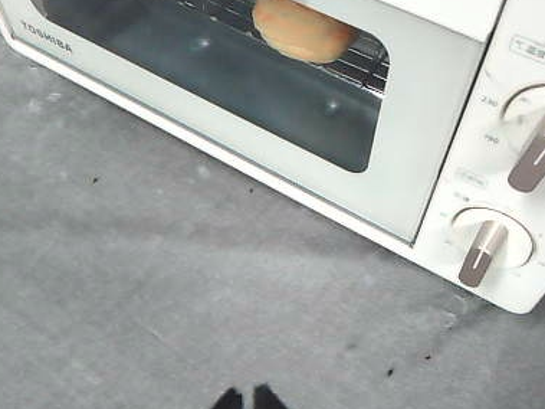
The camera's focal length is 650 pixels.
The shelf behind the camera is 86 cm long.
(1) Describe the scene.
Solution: A white Toshiba toaster oven sits at an angle on a grey surface, with its door closed and control knobs on the right. A round, light brown item that looks like bread rests on the wire rack inside. Two dark tips, likely the gripper's, show at the bottom edge.
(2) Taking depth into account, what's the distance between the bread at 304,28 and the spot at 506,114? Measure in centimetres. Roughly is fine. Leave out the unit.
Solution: 12
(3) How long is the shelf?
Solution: The shelf is 86 cm long.
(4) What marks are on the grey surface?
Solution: Small dark specks and faint smudges
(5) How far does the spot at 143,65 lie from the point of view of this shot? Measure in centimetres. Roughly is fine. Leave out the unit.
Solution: 39
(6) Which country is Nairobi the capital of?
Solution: Nairobi is the capital of Kenya.
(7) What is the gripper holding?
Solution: Nothing
